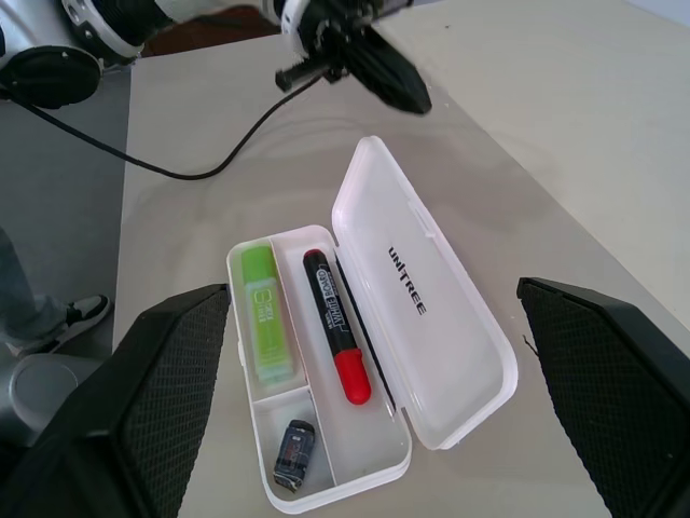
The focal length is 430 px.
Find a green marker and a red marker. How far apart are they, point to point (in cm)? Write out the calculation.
Green marker: at (272, 356), depth ≈ 28.8 cm
Red marker: at (346, 353), depth ≈ 28.6 cm
Gap in the image plane ≈ 5.0 cm
Depth gap = 28.8 - 28.6 = 0.2 cm
Distance = √(gap in the image plane² + depth gap²) = √(5.0² + 0.2²) = 5.0 cm
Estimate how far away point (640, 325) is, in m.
0.071
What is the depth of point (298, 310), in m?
0.329
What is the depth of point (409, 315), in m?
0.269
